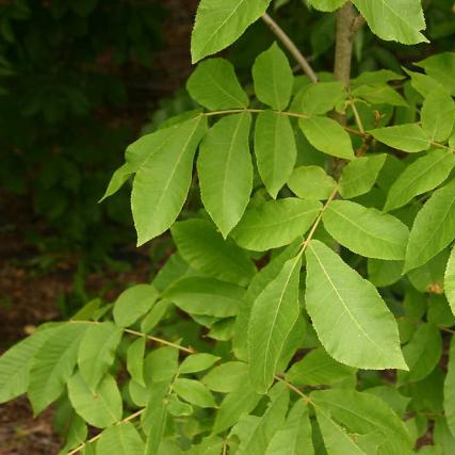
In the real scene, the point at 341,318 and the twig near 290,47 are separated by 339 mm, point to point.
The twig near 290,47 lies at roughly 986 mm from the camera.
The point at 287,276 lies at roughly 776 mm from the camera.
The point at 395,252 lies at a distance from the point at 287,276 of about 84 mm.
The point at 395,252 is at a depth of 791 mm.
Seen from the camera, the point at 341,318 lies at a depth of 744 mm.
